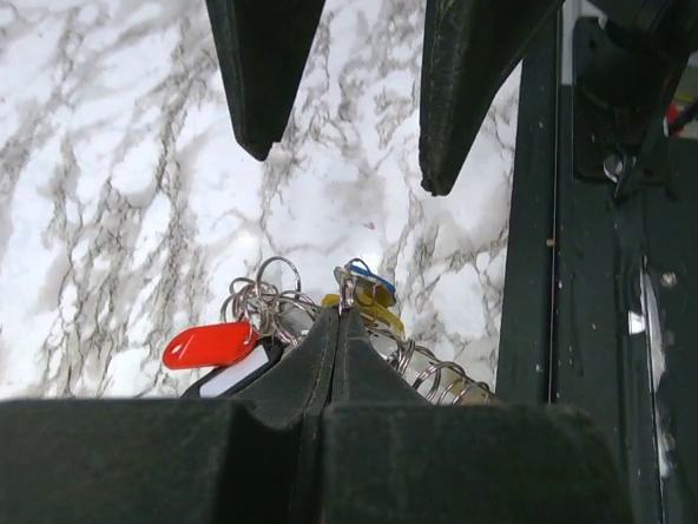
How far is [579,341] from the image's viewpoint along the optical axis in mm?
316

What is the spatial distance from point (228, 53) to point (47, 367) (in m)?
0.333

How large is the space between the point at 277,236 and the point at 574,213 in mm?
239

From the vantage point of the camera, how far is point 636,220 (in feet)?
1.146

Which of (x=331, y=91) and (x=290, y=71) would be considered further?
(x=331, y=91)

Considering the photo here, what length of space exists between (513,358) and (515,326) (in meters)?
0.024

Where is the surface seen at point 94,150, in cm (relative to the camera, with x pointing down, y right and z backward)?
(-10.6, -24.2, -44.3)

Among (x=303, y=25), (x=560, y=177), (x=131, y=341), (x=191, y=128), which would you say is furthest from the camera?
(x=191, y=128)

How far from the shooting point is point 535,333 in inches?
12.70

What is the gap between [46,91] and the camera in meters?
0.490

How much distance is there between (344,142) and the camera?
416 millimetres

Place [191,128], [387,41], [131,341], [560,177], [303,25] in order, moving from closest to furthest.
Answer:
[303,25] < [131,341] < [560,177] < [191,128] < [387,41]

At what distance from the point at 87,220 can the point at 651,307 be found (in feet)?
1.494

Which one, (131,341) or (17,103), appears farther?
(17,103)

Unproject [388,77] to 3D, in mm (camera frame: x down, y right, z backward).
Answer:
(-180, 39, -448)

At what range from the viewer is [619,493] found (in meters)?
0.030

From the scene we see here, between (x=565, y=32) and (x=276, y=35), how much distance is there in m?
0.447

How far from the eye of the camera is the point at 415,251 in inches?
14.12

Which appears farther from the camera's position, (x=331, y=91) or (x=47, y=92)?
(x=47, y=92)

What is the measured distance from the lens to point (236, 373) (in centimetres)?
18.7

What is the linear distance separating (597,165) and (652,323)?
136 mm

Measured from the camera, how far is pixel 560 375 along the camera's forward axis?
307mm

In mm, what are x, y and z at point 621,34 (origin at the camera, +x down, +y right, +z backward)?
(-174, 210, -345)
